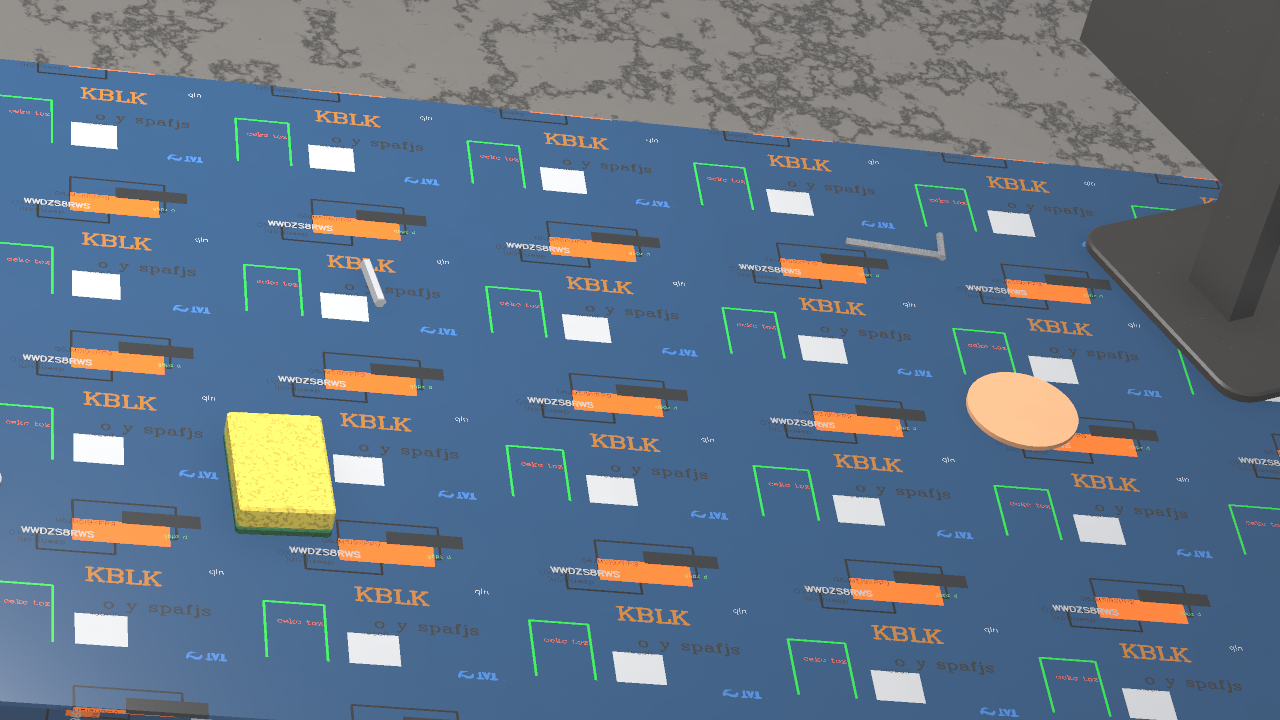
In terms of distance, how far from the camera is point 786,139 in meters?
3.38

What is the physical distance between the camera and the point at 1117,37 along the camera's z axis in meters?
3.38

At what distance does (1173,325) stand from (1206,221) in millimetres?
154

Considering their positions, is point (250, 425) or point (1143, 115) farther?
point (1143, 115)

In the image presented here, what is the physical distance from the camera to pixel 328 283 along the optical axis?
311.1cm

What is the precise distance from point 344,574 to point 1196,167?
2378 mm

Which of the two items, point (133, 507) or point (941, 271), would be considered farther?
point (941, 271)

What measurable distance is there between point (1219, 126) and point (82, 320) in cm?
91.7

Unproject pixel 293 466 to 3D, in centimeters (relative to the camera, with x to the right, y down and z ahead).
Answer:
(-24.1, 7.4, 290.4)

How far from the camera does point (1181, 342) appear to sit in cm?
325.5

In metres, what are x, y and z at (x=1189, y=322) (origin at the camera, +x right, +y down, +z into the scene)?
(0.431, -0.029, 3.276)

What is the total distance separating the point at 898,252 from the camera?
3.29 meters

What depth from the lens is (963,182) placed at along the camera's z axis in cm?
338.0

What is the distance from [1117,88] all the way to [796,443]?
7.079ft

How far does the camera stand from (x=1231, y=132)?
3282mm

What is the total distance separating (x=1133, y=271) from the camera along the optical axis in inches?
130.47
